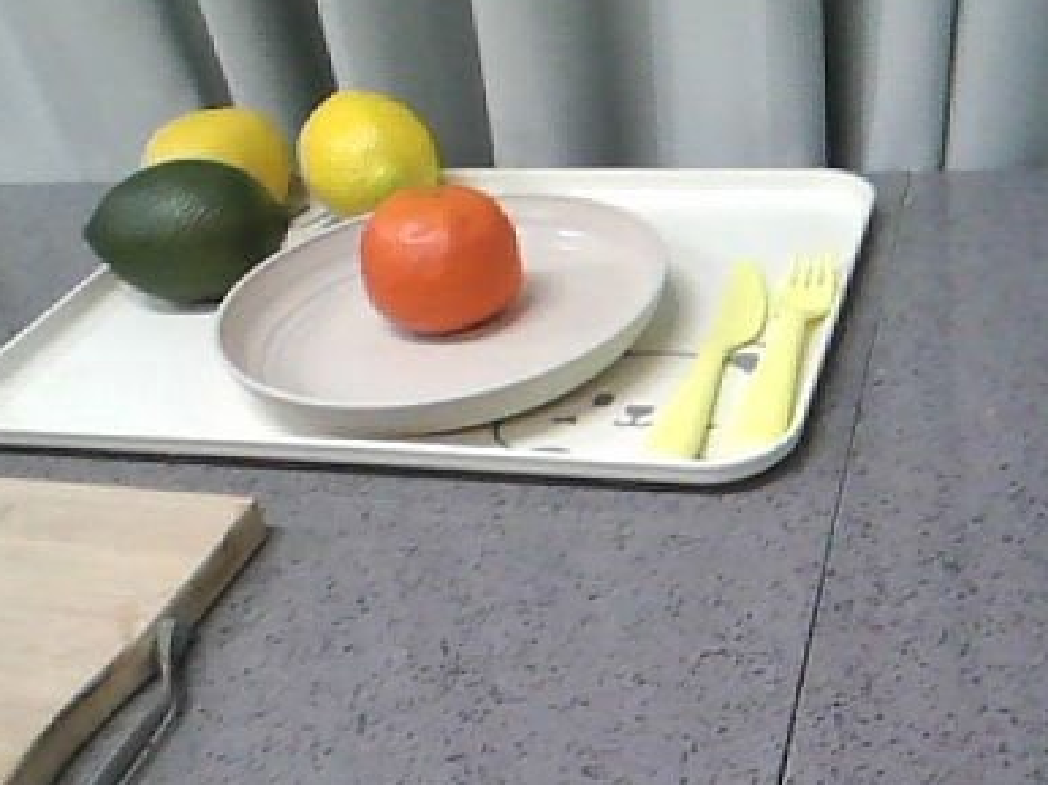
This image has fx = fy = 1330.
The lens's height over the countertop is twenty-eight centimetres.
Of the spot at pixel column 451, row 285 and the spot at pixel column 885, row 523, the spot at pixel column 451, row 285 is higher.
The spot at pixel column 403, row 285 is four centimetres above the countertop.
